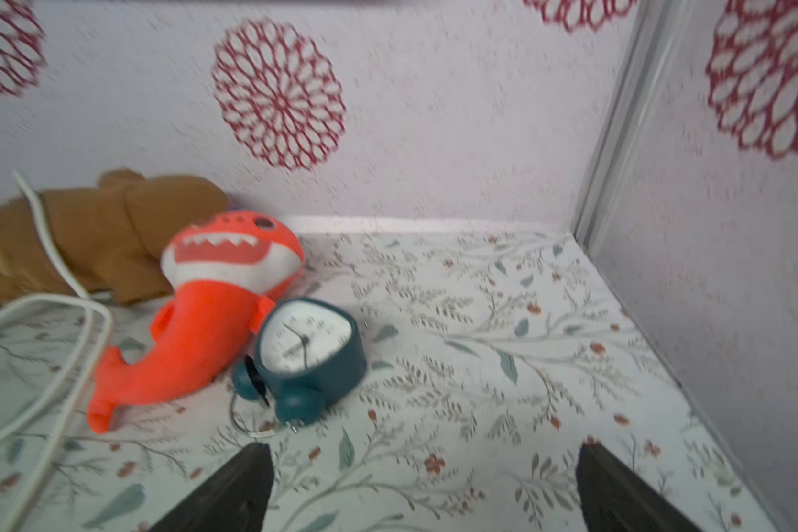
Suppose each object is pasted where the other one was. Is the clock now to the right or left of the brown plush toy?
left
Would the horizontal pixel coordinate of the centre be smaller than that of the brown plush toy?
no
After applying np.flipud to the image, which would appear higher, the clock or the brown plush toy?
the clock
